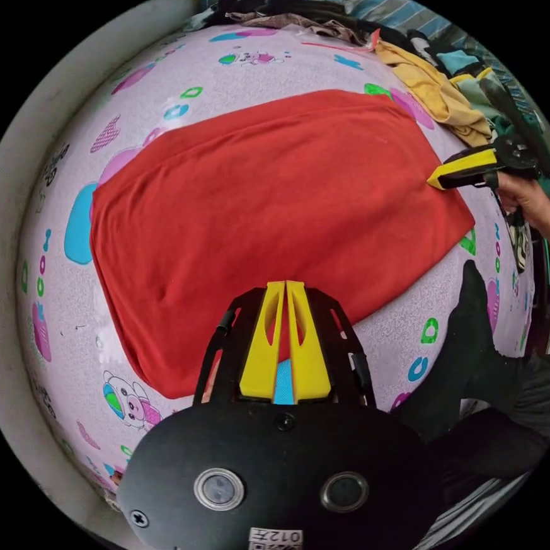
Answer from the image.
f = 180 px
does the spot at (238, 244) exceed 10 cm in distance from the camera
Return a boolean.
true

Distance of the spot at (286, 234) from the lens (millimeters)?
The spot at (286, 234) sits about 164 mm away.

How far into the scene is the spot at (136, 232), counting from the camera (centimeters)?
The camera is 15.9 cm from the spot at (136, 232).

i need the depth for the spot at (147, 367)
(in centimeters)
Close to 15.8 cm.

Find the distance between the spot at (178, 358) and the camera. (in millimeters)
The depth is 160 mm.

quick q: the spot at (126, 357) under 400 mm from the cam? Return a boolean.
true

